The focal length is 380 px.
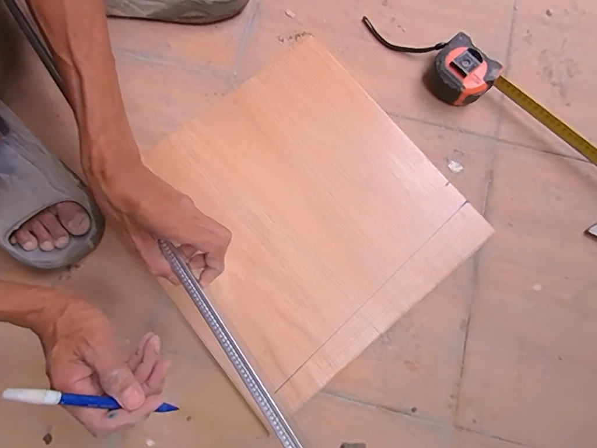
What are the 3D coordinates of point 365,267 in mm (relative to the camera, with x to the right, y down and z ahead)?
(88, 58, 499)

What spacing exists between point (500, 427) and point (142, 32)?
74.2 centimetres

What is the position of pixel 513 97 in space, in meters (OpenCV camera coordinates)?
(0.315, -0.186, 0.555)

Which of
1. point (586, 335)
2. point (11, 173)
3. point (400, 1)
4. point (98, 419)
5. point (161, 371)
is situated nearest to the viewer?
point (98, 419)

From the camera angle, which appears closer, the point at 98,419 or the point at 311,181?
the point at 98,419

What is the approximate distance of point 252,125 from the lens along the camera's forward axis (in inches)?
21.34

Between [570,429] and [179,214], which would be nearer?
[179,214]

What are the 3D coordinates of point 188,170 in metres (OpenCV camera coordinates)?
(-0.153, -0.074, 0.522)

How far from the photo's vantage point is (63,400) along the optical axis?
0.302 m

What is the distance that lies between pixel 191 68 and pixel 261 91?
116 mm

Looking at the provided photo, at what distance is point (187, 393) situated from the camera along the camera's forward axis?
1.529ft

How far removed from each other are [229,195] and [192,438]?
30.9 centimetres

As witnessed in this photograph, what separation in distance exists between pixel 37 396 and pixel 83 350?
49 millimetres

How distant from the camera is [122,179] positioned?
0.369 meters

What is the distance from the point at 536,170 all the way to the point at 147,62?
23.54 inches

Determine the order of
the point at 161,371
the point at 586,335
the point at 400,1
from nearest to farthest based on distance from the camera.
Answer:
the point at 161,371, the point at 586,335, the point at 400,1

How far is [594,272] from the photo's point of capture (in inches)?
20.26

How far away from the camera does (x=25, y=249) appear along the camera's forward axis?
0.472 m

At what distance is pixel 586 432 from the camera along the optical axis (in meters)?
0.466

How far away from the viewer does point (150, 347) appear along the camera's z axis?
0.385 meters

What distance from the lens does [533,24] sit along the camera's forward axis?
1.970ft

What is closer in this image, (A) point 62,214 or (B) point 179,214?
(B) point 179,214

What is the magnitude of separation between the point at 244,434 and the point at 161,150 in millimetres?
390
